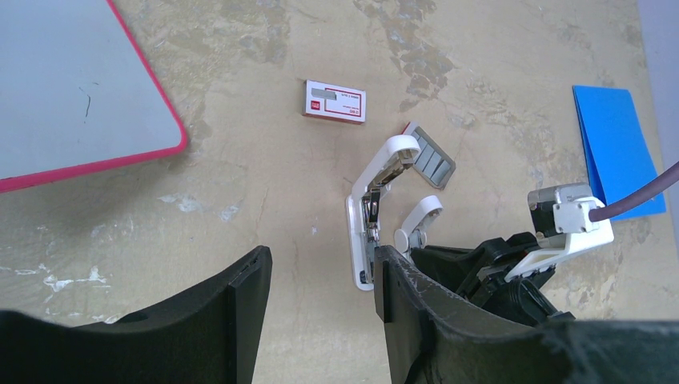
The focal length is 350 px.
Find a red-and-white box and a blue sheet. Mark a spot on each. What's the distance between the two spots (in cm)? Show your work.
Red-and-white box: pixel (335, 103), depth ≈ 37.0 cm
Blue sheet: pixel (620, 170), depth ≈ 56.1 cm
Difference across the image ≈ 46.9 cm
Depth difference = 56.1 - 37.0 = 19.1 cm
Distance = sqrt(difference across the image^2 + depth difference^2) = sqrt(46.9^2 + 19.1^2) = 50.6 cm
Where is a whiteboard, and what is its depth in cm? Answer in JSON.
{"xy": [90, 120], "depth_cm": 22.6}
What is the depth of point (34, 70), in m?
0.204
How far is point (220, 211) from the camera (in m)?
0.327
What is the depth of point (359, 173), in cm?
38.9
